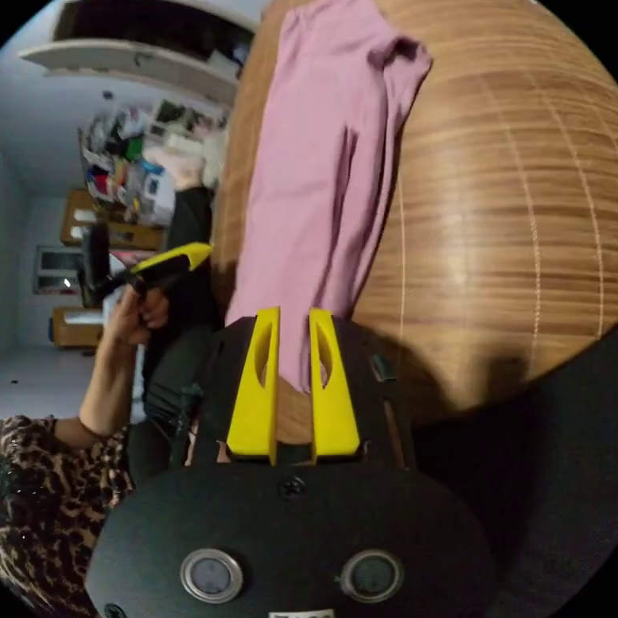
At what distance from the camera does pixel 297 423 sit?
0.995 ft

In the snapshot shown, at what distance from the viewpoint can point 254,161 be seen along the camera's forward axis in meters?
0.38

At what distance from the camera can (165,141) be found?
173.8cm

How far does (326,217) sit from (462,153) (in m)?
0.16

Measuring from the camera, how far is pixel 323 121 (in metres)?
0.24

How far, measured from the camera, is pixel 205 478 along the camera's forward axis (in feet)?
0.14

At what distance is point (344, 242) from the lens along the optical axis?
0.23 meters

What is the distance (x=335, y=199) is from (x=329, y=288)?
100 mm

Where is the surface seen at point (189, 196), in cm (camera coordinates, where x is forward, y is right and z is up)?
(65.4, -40.8, 39.9)

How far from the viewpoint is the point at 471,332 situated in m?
0.16

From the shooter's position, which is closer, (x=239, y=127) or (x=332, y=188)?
(x=332, y=188)

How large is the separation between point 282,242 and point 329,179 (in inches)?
4.09

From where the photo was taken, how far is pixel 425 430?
180 millimetres

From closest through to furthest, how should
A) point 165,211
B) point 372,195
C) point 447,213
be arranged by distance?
point 447,213 < point 372,195 < point 165,211

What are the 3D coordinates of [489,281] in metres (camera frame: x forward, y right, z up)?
(0.149, 0.150, 0.025)

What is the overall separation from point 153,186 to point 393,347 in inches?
116.58

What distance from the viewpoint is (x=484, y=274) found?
0.499 ft

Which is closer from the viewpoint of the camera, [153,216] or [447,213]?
[447,213]

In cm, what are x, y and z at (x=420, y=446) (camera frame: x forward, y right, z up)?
(18.2, 11.4, -13.6)

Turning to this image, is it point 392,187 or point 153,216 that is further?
point 153,216

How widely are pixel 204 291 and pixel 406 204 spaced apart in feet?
1.47

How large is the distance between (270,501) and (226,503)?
11mm

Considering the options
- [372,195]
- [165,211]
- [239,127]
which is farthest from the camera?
[165,211]
